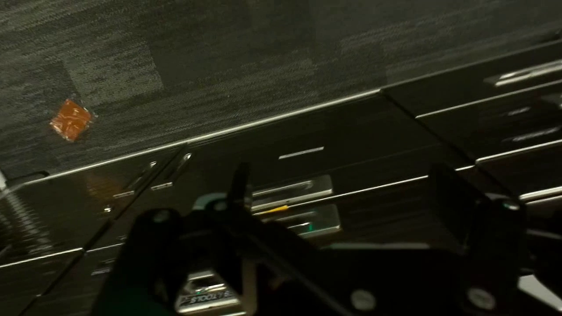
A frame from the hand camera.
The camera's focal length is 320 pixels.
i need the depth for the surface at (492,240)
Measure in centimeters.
I'd say 8.9 cm.
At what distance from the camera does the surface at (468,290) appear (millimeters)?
70 mm.
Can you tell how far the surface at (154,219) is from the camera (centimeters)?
Depth: 10.4 cm.
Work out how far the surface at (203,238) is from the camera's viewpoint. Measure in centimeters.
Roughly 11.2 cm.
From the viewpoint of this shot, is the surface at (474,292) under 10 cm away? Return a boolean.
True
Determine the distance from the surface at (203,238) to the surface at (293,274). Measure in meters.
About 0.046 m, straight-line.
